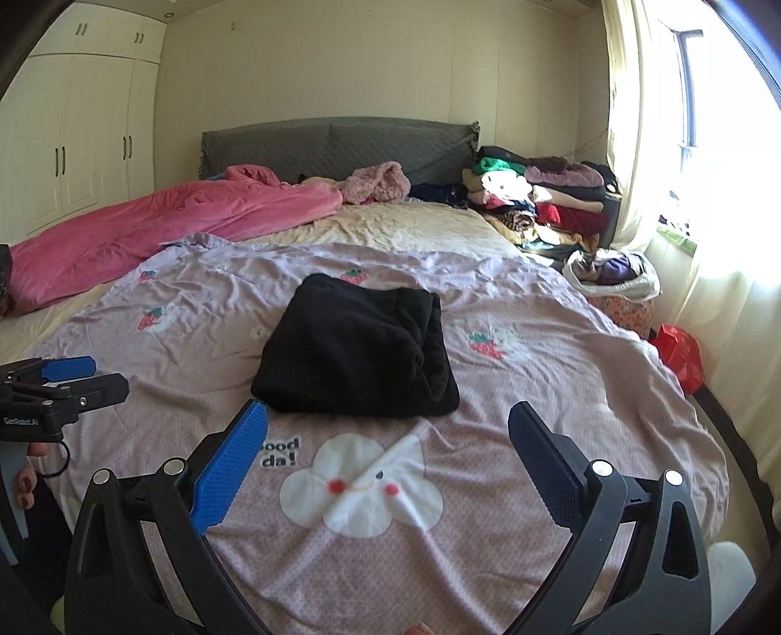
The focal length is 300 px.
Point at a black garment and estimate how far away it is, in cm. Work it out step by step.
Pixel: (348, 349)
Edge pixels: (268, 340), (445, 350)
Apparent span = sqrt((445 - 268)**2 + (350 - 340)**2) = 177 px
Real span ~ 19.2 cm
Distance = focal length * real span / apparent span = 300 * 19.2 / 177 = 32.5 cm
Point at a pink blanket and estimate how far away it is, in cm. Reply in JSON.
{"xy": [378, 183], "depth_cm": 166.8}
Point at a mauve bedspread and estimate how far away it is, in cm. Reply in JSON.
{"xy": [359, 525], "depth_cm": 18.8}
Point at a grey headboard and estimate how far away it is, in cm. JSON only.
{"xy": [432, 153], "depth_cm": 186.3}
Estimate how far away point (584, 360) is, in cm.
37.3
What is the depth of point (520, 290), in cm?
57.2
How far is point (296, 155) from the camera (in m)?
1.88
